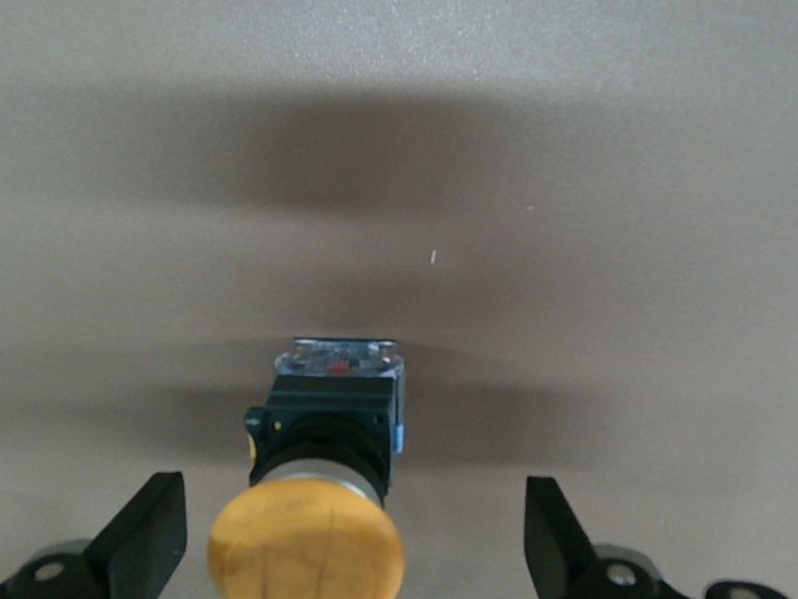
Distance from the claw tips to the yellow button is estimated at 5 centimetres.
